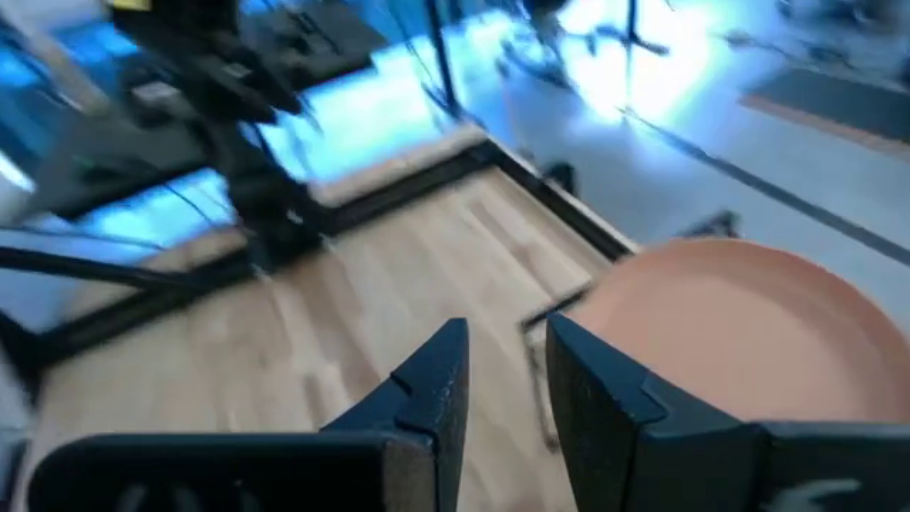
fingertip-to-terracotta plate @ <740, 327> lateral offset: Right 17 centimetres
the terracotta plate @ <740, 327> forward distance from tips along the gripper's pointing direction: 17 centimetres
